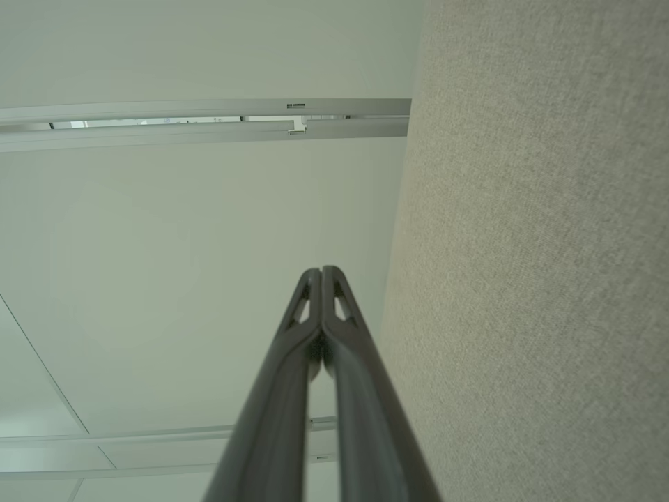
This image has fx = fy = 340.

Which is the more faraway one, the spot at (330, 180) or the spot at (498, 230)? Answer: the spot at (330, 180)
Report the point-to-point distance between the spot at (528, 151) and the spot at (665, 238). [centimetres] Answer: 8.1 centimeters
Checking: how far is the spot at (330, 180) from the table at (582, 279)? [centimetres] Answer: 62.5 centimeters
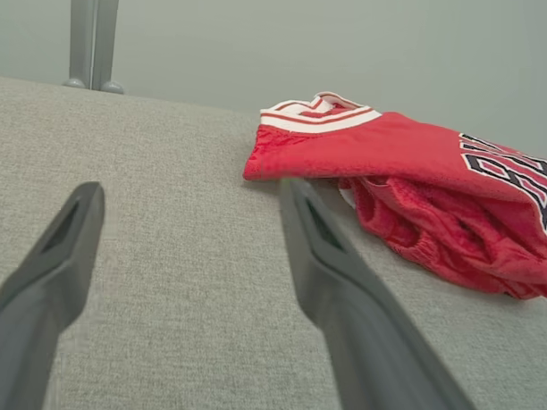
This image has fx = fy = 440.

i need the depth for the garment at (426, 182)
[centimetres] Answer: 31.2 centimeters
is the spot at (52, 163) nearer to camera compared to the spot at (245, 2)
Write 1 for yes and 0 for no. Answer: 1
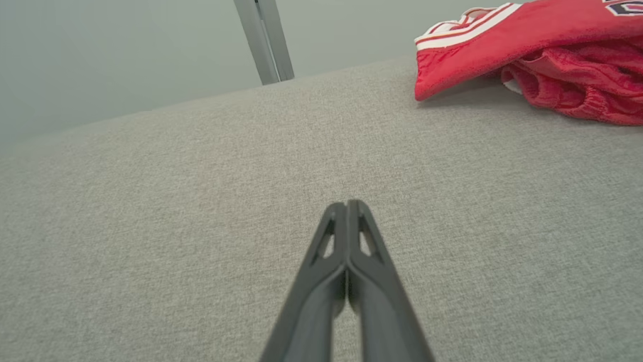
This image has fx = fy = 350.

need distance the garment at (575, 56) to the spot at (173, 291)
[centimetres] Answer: 31.3 centimeters
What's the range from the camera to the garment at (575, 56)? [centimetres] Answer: 24.2 centimeters
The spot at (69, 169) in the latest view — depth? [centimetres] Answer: 34.8 centimeters
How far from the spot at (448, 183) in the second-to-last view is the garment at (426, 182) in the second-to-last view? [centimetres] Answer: 1.2 centimeters
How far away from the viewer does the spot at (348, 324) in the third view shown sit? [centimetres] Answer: 17.3 centimeters
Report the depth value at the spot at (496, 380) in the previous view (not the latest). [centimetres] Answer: 27.7 centimeters
